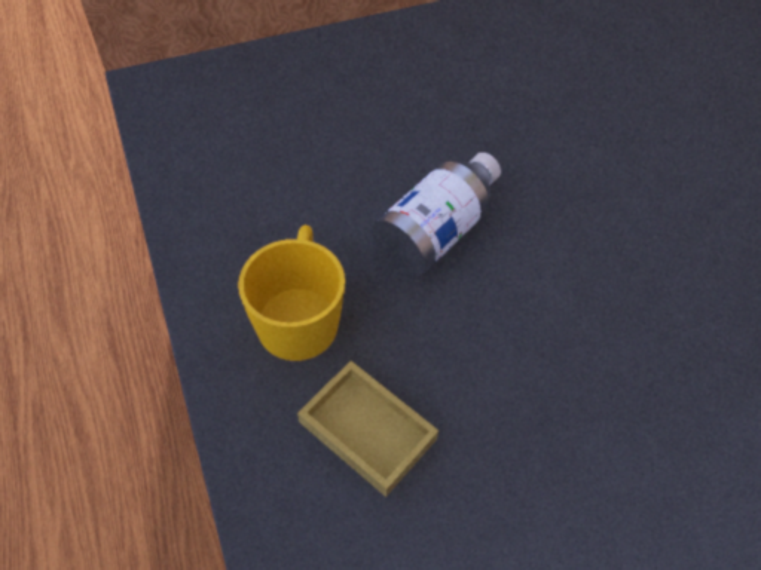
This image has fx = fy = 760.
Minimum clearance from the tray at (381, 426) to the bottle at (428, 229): 0.107 metres
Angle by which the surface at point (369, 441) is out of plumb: 90 degrees
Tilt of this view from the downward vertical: 34 degrees
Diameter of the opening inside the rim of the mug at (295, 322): 0.078 metres
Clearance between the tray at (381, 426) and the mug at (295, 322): 0.028 metres
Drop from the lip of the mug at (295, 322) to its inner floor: 0.061 metres
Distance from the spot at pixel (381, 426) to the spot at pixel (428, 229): 0.175 metres
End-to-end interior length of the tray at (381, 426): 0.084 metres
